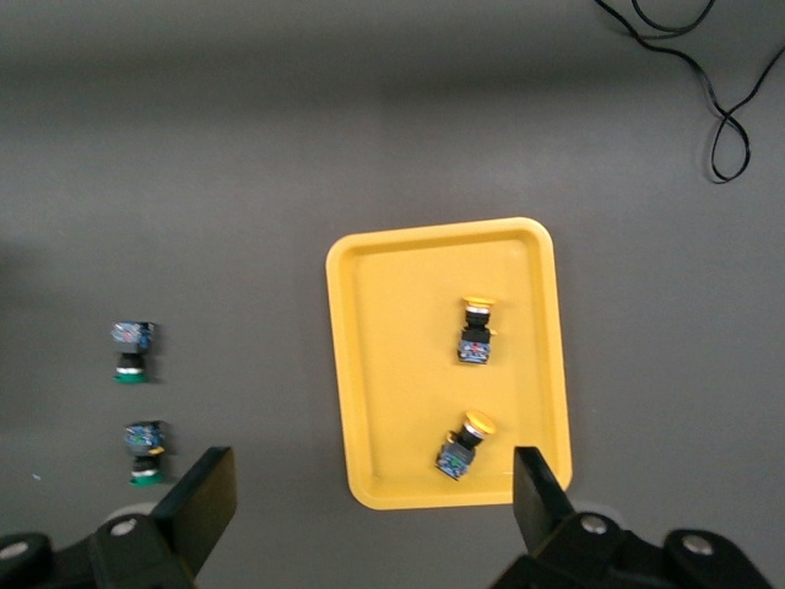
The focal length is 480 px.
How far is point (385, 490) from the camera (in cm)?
58.6
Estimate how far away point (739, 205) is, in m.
0.55
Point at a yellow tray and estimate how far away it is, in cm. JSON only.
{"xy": [399, 285], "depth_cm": 58.8}
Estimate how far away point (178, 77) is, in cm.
60.6
